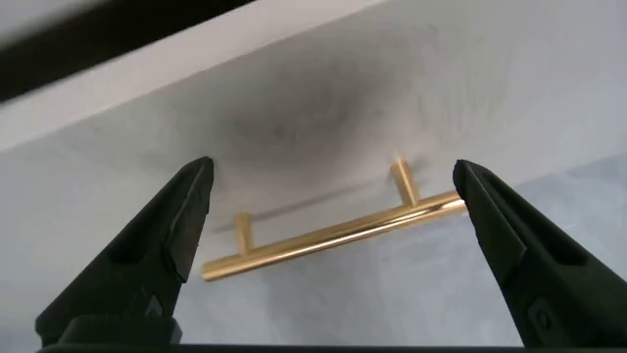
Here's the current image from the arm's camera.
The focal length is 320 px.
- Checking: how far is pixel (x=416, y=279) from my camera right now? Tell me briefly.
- The depth at pixel (x=416, y=279) is 555 millimeters.
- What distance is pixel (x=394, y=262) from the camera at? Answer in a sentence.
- From the viewpoint of this photo, pixel (x=394, y=262) is 564 millimeters away.
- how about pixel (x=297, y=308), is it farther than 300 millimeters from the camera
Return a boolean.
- True
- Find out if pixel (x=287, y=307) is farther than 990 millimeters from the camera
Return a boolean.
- False
